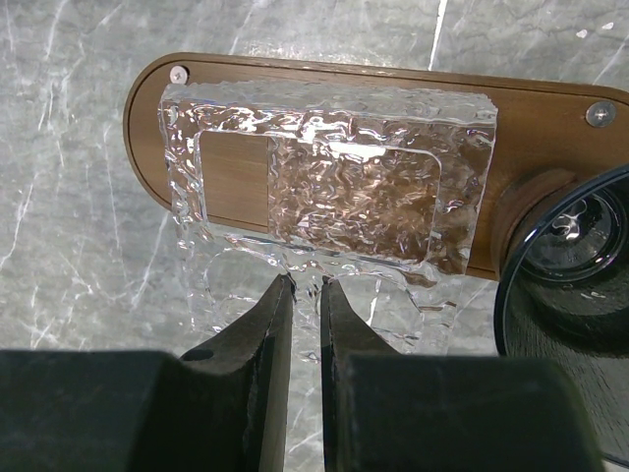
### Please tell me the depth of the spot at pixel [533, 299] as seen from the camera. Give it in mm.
161 mm

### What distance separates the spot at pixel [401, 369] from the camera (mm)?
33 mm

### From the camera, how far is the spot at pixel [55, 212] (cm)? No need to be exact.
33 cm

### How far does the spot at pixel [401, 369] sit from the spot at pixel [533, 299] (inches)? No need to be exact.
6 in

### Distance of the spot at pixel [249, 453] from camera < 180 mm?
yep

